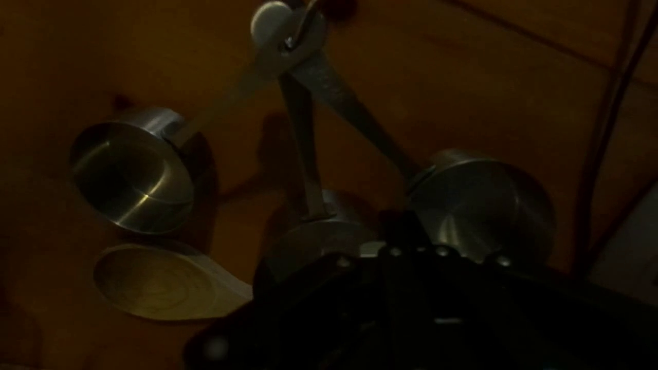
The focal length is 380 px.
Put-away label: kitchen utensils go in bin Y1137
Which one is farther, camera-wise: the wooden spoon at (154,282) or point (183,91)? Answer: The wooden spoon at (154,282)
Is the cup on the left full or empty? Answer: Empty
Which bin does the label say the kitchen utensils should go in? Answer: The label says they should go in bin Y1137.
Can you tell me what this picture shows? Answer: A dimly lit wooden surface holds three metal measuring cups joined at their handles and a wooden spoon, with a dark gripper at the bottom.
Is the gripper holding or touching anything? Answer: It's too dark to be sure, but the gripper is in front of part of the middle metal cup and isn't clearly gripping it.
